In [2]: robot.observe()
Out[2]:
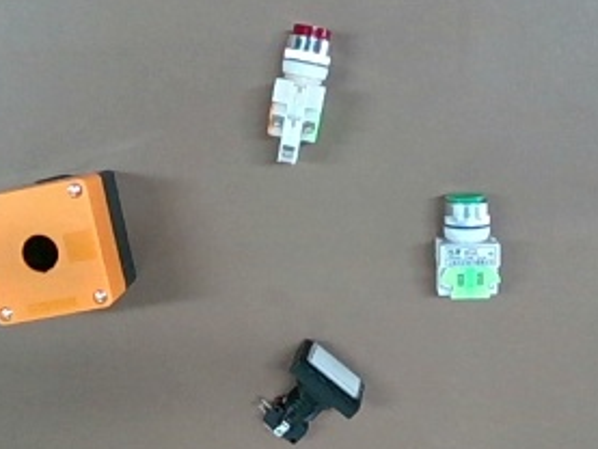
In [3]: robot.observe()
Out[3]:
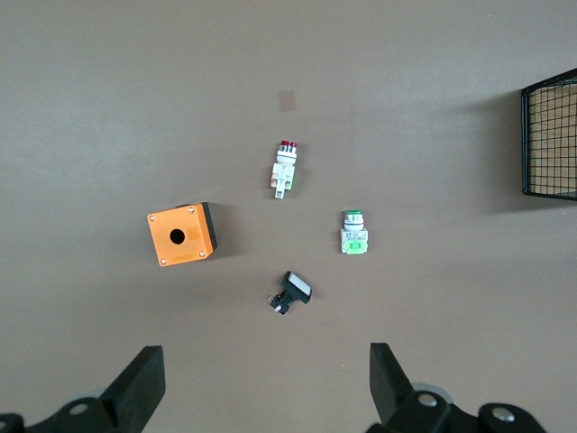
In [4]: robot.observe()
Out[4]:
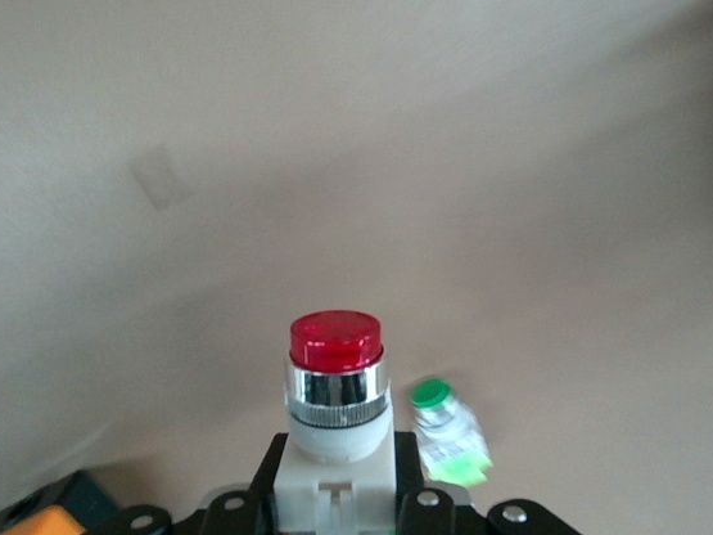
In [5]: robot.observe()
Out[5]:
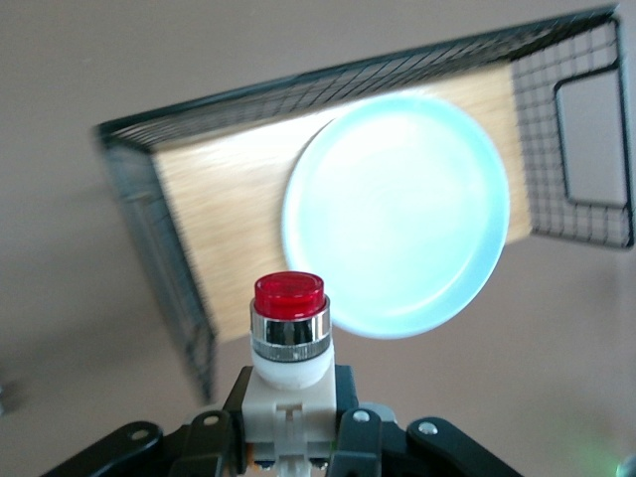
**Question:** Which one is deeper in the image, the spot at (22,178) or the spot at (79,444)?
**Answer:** spot at (79,444)

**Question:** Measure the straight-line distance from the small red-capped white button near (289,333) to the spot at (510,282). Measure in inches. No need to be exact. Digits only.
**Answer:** 20

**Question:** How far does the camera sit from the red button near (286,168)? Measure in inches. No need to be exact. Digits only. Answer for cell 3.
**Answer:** 20

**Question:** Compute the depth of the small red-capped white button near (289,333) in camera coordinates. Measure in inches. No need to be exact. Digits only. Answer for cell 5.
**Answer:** 5

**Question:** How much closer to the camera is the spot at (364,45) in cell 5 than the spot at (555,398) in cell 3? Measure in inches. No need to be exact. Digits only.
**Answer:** 5

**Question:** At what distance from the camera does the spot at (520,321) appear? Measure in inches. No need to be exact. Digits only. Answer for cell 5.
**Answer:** 22

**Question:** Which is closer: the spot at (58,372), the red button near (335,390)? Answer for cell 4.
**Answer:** red button near (335,390)

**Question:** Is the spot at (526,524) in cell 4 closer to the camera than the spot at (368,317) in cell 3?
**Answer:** yes

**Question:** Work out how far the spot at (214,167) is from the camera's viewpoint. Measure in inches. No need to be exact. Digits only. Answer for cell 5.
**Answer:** 11

